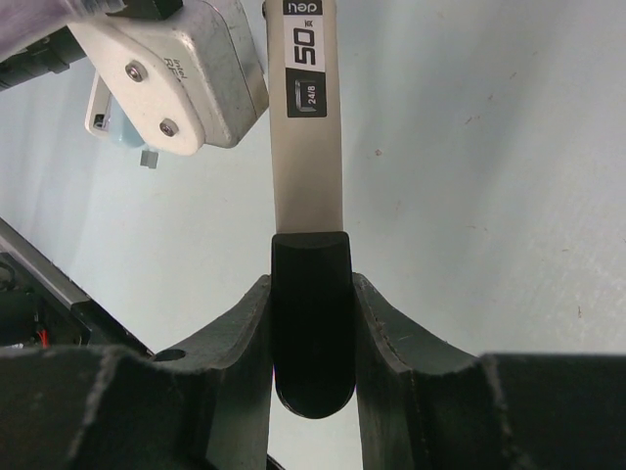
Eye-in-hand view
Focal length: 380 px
Depth of the surface at (x=456, y=25) from the viewer?
Answer:
Its depth is about 22.2 centimeters.
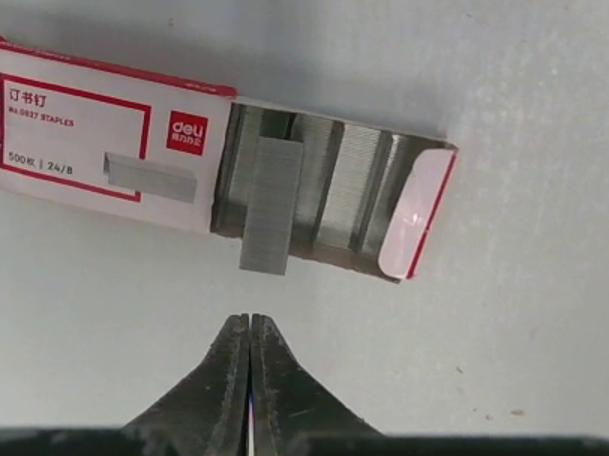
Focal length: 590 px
Depth of the surface at (x=356, y=63) from the viewer?
Answer:
Its depth is about 15.3 centimeters.
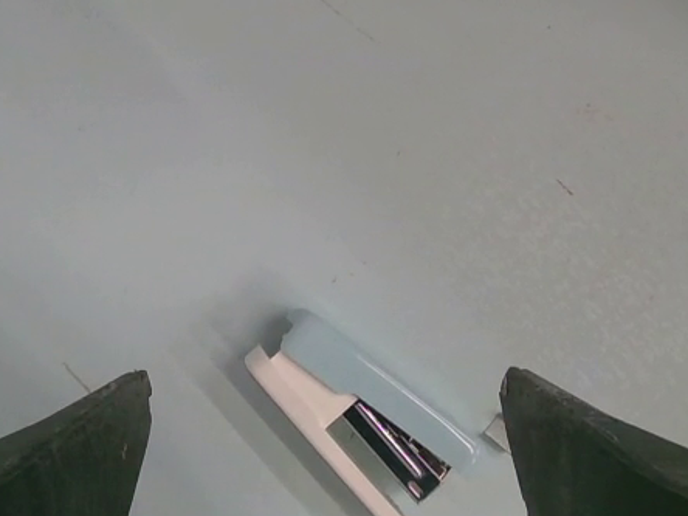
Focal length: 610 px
Depth of the surface at (x=588, y=165) from the viewer?
Answer:
Its depth is about 28.5 centimeters.
